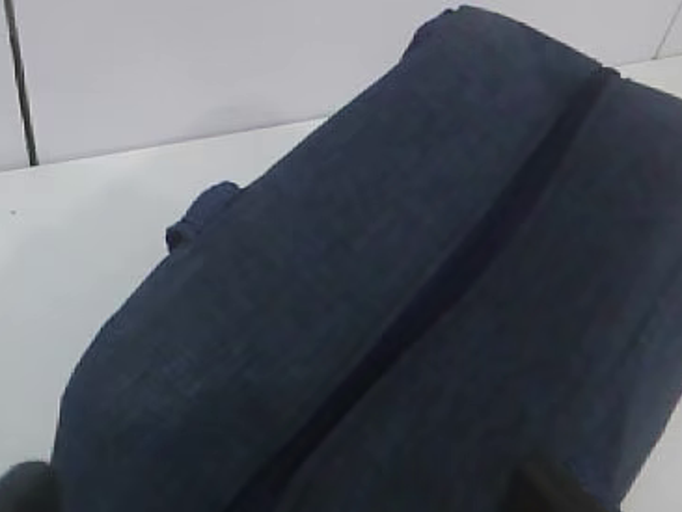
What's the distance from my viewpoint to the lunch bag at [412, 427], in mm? The lunch bag at [412, 427] has a depth from the camera of 171mm.
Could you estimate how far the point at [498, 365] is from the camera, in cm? The z-distance from the camera to the point at [498, 365] is 18.1cm.
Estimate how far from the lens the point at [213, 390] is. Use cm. The point at [213, 390] sits 16.9cm from the camera.
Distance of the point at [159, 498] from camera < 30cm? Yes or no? yes
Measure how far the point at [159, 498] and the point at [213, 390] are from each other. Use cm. In the real scene, the point at [159, 498] and the point at [213, 390] are separated by 2.2cm, point to point.
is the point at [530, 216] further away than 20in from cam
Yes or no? no
